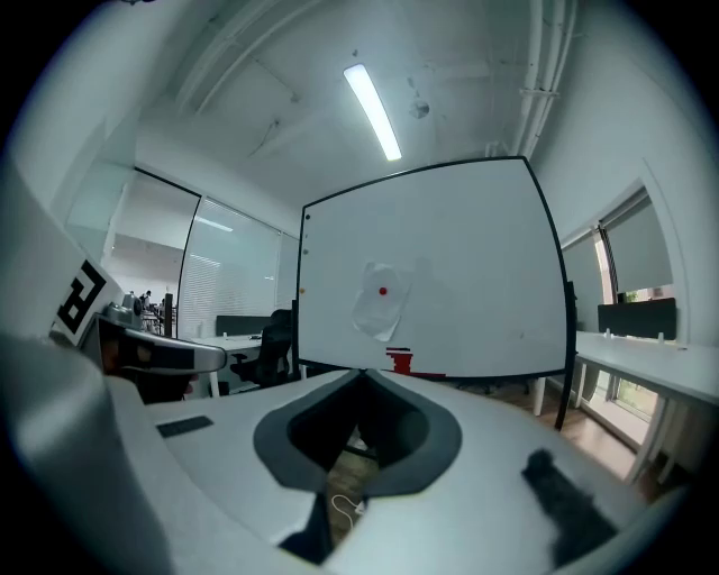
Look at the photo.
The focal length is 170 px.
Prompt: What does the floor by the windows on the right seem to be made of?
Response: Wood or wood-look planks

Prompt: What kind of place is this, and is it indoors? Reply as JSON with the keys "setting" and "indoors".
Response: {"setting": "office", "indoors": true}

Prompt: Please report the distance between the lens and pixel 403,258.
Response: 657 millimetres.

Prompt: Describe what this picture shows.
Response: A wide fisheye view over a dark gripper shows a whiteboard with a sheet of paper held up by a red dot-shaped magnet or pin, with desks, a black chair and windows around it.

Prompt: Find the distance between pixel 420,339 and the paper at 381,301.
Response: 211 millimetres.

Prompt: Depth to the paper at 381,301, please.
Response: 675 millimetres.

